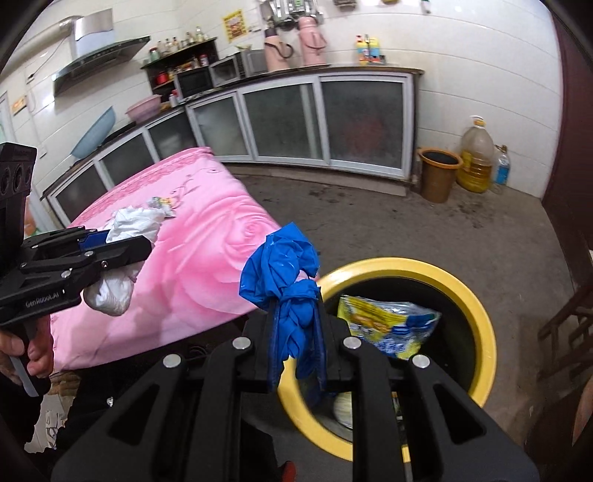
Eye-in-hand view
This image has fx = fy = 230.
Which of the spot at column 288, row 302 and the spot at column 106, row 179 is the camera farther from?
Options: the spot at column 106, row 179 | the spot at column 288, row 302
the spot at column 106, row 179

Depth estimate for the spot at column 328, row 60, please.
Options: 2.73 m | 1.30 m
1.30 m

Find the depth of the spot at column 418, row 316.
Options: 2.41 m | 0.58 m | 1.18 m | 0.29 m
0.29 m

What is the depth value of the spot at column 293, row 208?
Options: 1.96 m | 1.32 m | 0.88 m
1.32 m

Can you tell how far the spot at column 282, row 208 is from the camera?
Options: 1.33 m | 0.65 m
1.33 m

